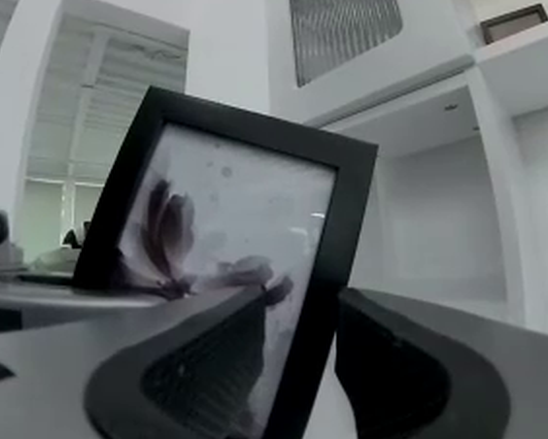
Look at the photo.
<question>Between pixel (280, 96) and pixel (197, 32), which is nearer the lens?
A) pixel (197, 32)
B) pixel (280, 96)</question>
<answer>B</answer>
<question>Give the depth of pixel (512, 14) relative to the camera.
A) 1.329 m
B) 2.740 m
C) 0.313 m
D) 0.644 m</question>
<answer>C</answer>
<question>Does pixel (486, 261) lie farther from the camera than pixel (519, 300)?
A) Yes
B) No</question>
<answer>A</answer>
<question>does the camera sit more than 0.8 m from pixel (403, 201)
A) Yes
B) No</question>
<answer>B</answer>
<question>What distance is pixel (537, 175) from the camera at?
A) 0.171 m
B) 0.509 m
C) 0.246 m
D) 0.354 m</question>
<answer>D</answer>
